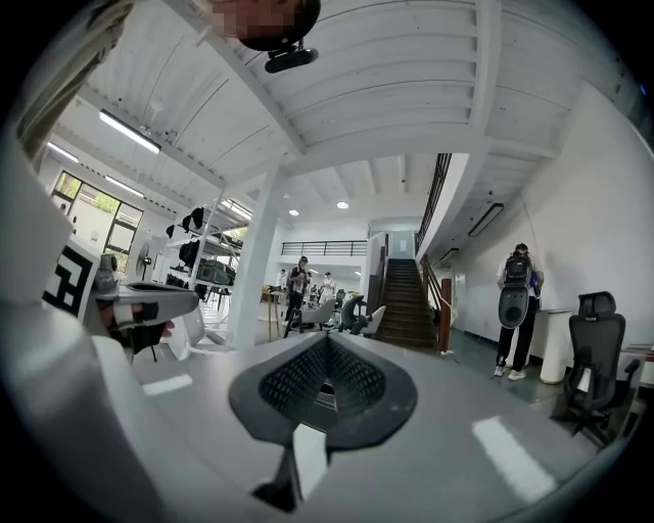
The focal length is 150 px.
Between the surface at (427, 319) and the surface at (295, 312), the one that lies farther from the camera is the surface at (427, 319).
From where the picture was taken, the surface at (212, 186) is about 2.3 m away.
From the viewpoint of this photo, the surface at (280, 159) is 1.8 m away.
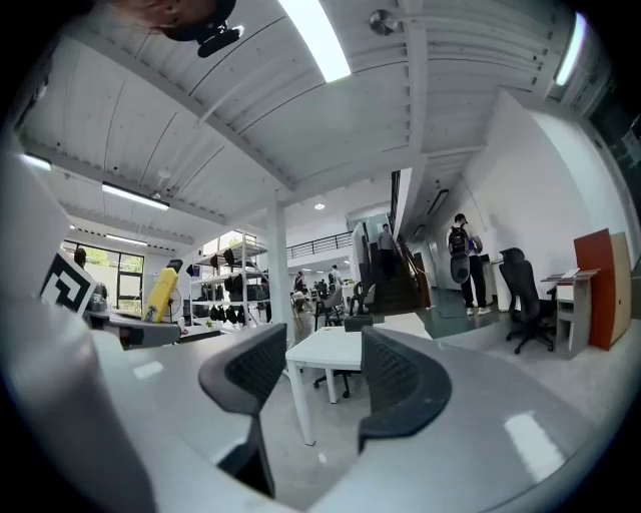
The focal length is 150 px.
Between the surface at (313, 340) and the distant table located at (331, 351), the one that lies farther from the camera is the surface at (313, 340).
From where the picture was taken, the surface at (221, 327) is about 1.8 m away.
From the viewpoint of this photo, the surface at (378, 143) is 1.7 m away.
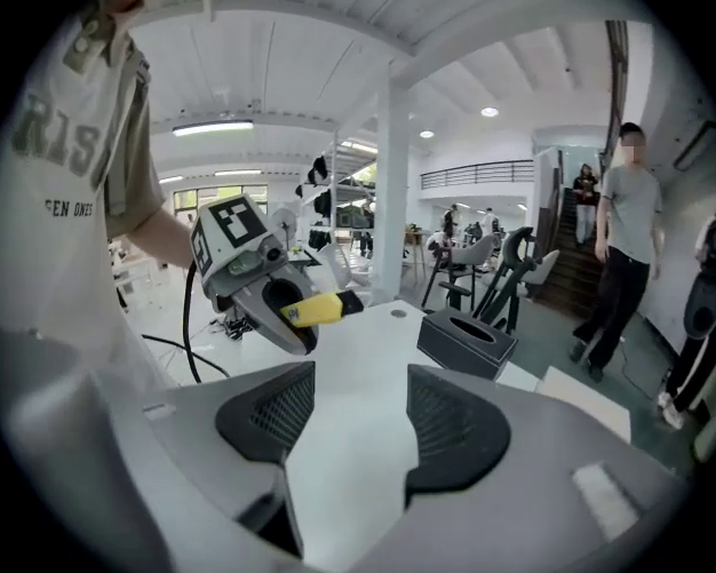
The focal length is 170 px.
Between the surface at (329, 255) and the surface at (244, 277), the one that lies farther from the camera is the surface at (329, 255).
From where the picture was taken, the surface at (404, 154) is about 1.4 m away.
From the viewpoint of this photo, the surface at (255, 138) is 2.5 m away.
